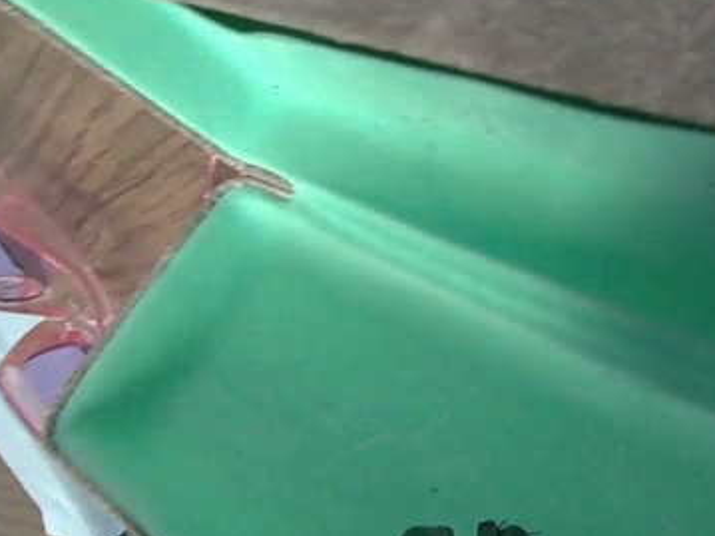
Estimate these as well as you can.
The spot at [62, 341] and the spot at [630, 475]: which is further from the camera? Out of the spot at [62, 341] and the spot at [630, 475], the one further from the camera is the spot at [62, 341].
Along the viewing direction, how far away is the spot at [612, 262]? The estimated depth of the spot at [612, 262] from the camera is 10.7 centimeters.
I want the one farther from the camera, the spot at [42, 523] or the spot at [12, 90]. Between the spot at [42, 523] and the spot at [12, 90], the one lying at greater depth is the spot at [42, 523].
